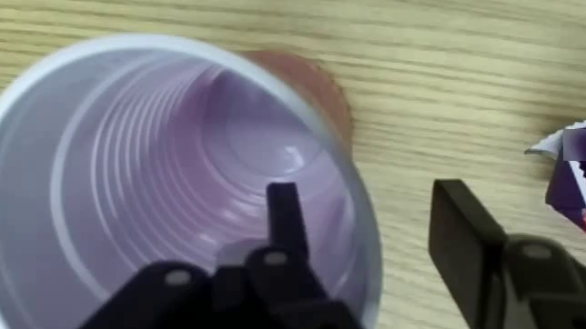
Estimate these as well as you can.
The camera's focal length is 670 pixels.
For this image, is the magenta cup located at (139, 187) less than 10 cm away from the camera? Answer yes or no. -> No.
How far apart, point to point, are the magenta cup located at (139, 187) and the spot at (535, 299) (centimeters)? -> ~12.2 cm.
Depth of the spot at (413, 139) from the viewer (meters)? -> ~0.243 m.
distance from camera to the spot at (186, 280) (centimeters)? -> ~11.8 cm.
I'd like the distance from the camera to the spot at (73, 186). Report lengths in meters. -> ~0.167 m.
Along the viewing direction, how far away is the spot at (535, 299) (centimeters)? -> ~10.8 cm.
